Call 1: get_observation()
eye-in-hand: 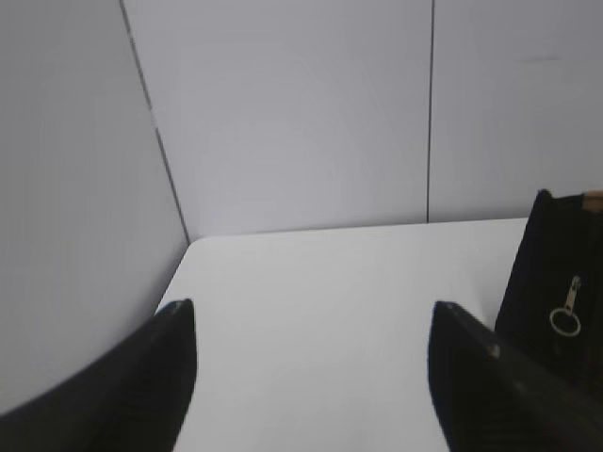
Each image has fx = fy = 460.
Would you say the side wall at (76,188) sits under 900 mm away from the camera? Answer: Yes.
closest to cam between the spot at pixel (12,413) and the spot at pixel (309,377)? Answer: spot at pixel (12,413)
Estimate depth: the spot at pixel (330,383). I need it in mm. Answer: 484
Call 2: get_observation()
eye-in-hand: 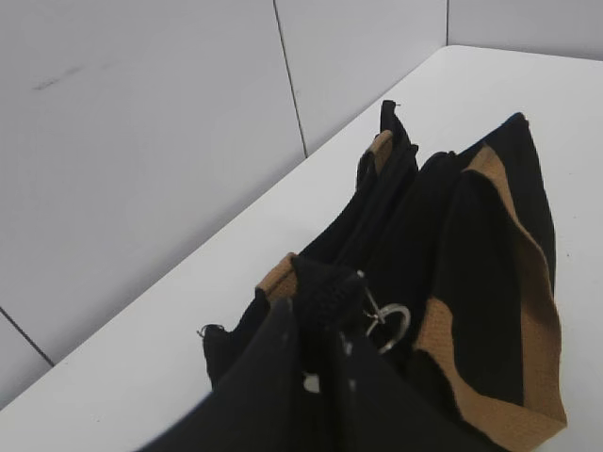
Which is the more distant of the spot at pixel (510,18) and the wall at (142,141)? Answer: spot at pixel (510,18)
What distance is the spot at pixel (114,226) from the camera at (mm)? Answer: 455
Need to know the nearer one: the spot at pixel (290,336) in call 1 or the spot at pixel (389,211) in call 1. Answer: spot at pixel (290,336) in call 1
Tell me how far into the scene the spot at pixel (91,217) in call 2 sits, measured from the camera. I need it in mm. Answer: 434
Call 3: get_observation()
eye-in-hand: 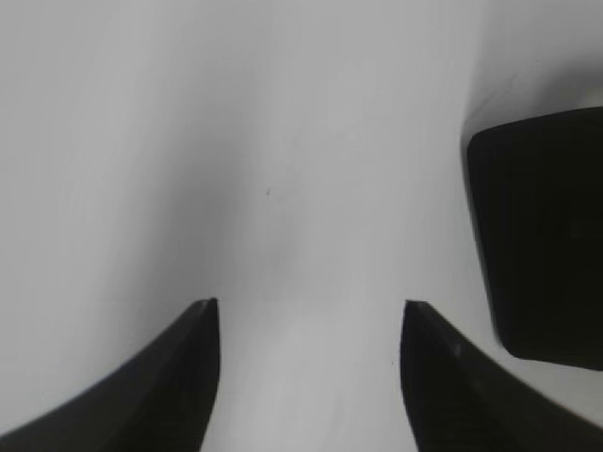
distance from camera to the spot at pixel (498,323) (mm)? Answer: 290
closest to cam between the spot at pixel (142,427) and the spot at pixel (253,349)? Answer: spot at pixel (142,427)
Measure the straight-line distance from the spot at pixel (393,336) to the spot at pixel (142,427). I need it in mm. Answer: 240
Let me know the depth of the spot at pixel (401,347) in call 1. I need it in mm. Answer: 517
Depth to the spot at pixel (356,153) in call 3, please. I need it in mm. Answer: 303
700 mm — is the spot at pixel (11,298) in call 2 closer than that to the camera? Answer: Yes.
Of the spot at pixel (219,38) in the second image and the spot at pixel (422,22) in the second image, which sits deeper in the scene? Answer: spot at pixel (422,22) in the second image
